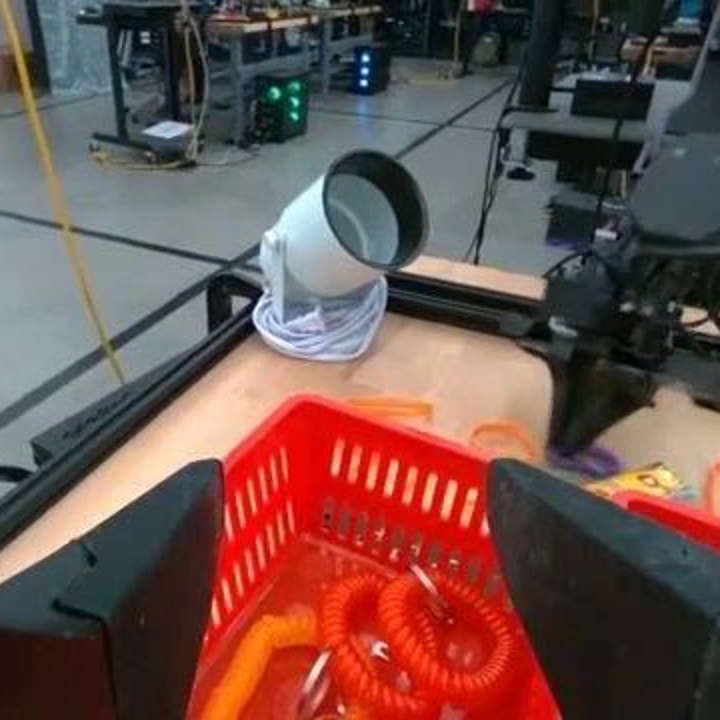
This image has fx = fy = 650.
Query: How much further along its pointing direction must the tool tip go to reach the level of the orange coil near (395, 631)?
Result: 2.2 inches
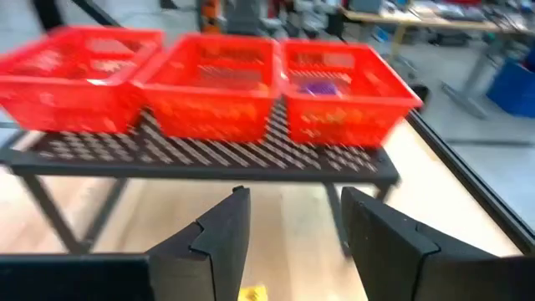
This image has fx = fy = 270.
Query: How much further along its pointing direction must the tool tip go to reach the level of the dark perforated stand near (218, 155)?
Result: 4.9 inches
